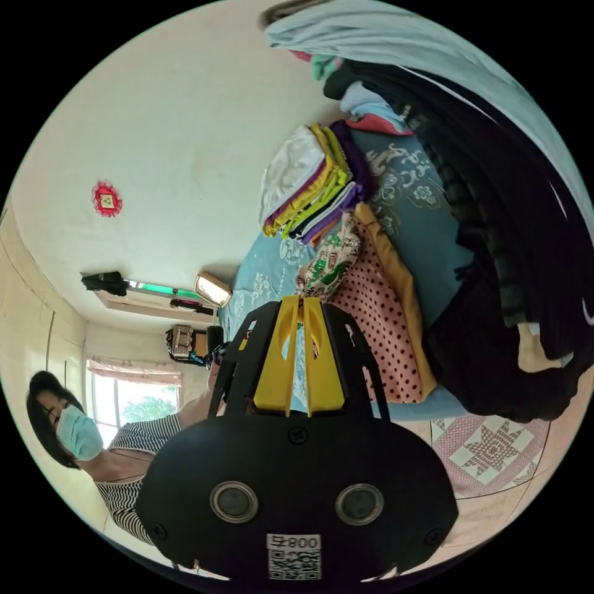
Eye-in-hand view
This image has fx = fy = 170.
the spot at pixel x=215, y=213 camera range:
1.007 m
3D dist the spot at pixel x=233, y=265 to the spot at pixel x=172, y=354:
2.590 m
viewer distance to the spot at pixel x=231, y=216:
1.059 m
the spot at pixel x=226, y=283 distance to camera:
1.808 m
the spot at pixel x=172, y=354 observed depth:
2.746 m
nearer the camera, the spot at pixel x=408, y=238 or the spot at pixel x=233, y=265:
The spot at pixel x=408, y=238
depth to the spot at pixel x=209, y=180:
0.786 m
